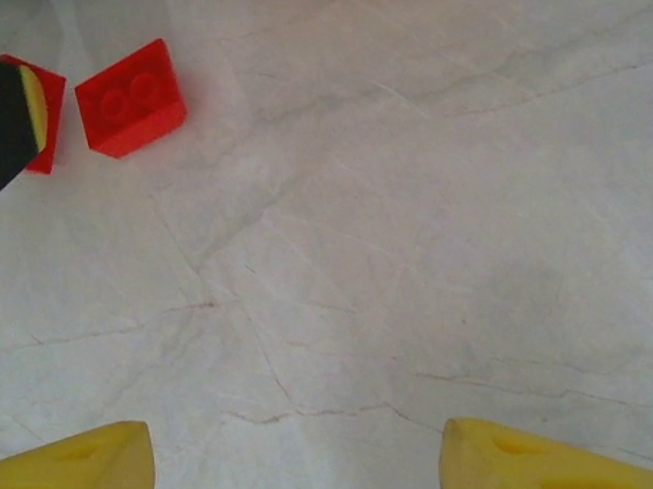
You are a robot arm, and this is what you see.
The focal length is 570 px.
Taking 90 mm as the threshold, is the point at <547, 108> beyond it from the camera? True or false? True.
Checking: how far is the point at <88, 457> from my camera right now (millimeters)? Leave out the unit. 75
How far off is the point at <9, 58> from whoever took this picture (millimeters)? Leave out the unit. 258
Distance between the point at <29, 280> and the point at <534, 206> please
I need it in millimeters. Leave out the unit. 231
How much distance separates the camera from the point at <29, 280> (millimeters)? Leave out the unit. 270
